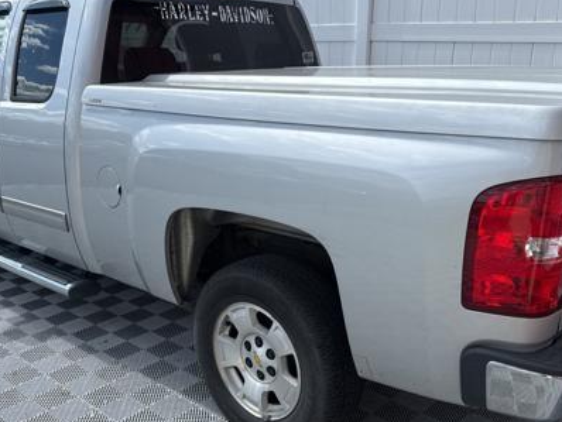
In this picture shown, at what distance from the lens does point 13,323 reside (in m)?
4.14

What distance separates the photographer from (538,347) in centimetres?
199

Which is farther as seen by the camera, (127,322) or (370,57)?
(370,57)

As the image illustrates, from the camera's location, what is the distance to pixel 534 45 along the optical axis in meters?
5.32

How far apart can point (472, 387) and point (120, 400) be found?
192 cm

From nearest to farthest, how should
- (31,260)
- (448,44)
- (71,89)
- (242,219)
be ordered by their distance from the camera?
(242,219) < (71,89) < (31,260) < (448,44)

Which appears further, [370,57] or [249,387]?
[370,57]

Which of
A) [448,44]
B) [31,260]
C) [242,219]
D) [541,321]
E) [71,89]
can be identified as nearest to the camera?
[541,321]

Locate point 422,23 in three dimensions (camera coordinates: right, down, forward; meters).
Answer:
(1.30, -1.72, 5.90)

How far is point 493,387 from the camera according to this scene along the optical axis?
2013 mm

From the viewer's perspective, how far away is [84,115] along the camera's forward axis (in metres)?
3.17

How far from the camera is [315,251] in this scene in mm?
2734

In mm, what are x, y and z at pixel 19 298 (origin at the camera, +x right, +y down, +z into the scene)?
(-1873, 627, 4558)

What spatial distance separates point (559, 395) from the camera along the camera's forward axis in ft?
6.29

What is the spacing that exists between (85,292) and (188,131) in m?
1.34

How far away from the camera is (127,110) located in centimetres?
295

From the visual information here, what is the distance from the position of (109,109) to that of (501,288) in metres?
1.98

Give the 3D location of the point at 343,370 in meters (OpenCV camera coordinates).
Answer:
(0.25, 0.63, 2.49)

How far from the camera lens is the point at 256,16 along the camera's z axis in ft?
13.5

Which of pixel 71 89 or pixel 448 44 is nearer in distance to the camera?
pixel 71 89

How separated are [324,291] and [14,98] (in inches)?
89.7

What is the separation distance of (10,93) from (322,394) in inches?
100

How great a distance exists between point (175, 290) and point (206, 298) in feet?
0.87
